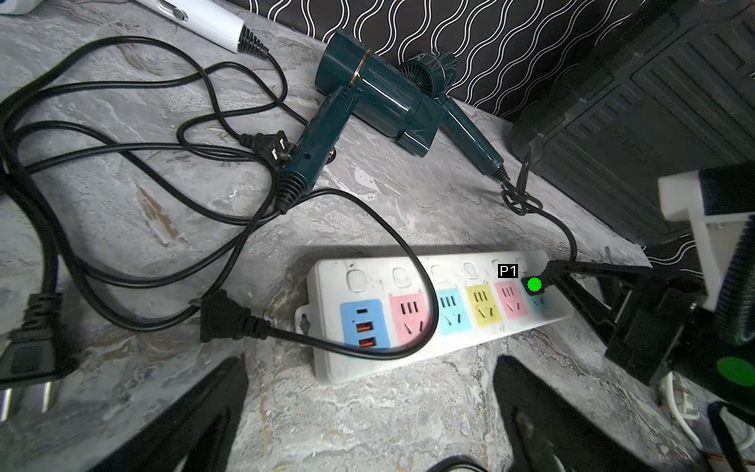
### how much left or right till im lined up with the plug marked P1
right by 17.5 cm

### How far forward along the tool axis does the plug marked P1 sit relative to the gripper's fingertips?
approx. 16.2 cm

